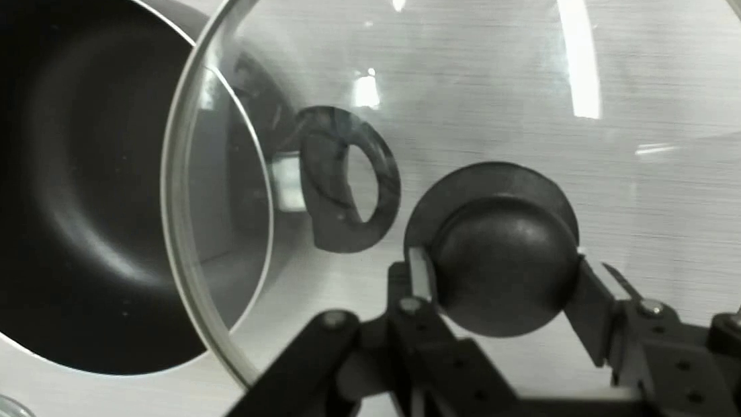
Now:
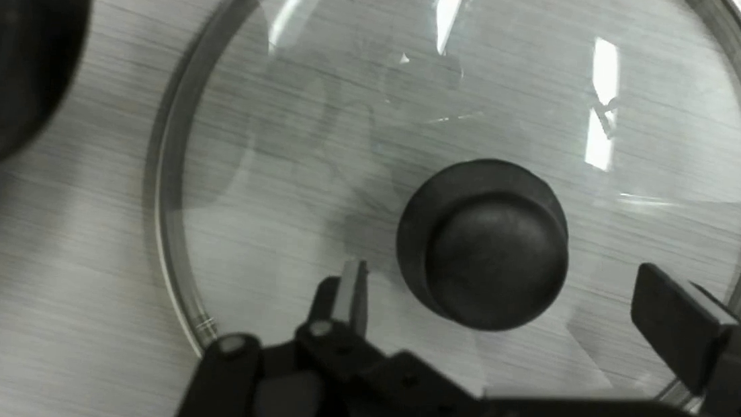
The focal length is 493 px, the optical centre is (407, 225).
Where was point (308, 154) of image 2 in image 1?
hidden
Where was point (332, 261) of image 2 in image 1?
hidden
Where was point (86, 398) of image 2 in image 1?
hidden
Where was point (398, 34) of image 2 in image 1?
[489, 122]
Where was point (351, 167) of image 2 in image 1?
hidden
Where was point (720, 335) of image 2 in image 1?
on the gripper
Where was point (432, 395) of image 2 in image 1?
on the gripper
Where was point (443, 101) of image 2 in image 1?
[519, 149]
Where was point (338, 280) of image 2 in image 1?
on the gripper
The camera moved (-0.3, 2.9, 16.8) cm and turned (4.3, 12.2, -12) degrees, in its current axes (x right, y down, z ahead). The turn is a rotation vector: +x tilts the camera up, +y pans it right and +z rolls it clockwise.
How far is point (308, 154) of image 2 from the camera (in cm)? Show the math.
Same point in image 1: hidden, so can't triangulate
Estimated depth: about 18.5 cm
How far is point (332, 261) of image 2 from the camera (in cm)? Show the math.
Same point in image 1: hidden, so can't triangulate
Estimated depth: about 19.6 cm
